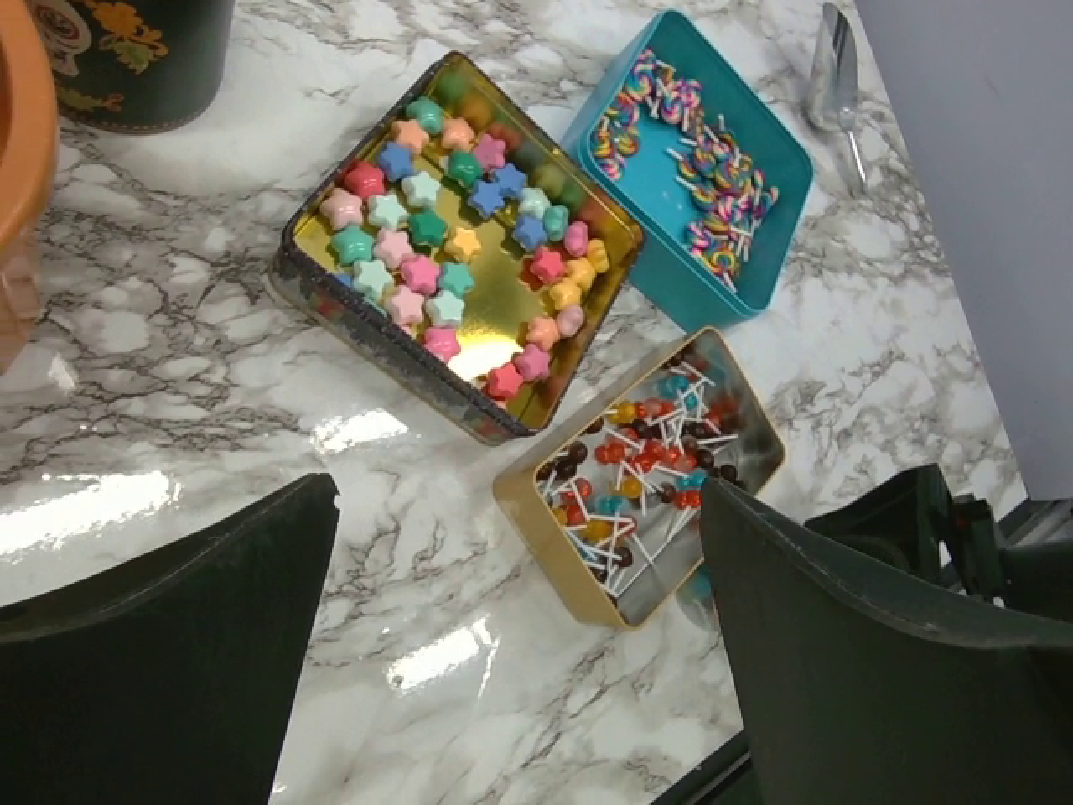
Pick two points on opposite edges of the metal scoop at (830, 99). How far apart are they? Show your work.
Physical span ≈ 4.7 cm
Edges: (806, 101), (856, 97)
Span in the image = √((856 − 806)² + (101 − 97)²) = 50 px
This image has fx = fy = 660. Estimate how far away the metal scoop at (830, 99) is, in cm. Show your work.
Depth = focal length × physical span / span in the image = 660 × 4.7 / 50 = 62.0 cm
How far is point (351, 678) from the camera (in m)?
0.341
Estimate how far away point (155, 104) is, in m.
0.317
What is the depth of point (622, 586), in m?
0.437
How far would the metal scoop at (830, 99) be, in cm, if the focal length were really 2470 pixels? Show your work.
Depth = focal length × physical span / span in the image = 2470 × 4.7 / 50 = 232.2 cm
